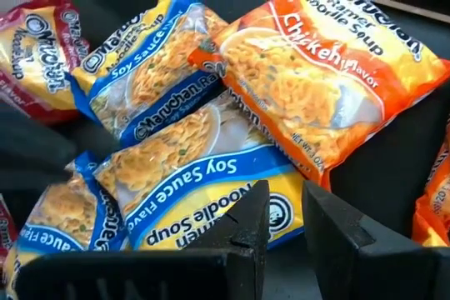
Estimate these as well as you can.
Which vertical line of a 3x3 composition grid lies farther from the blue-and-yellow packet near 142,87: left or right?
right

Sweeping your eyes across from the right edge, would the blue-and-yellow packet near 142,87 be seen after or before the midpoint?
after

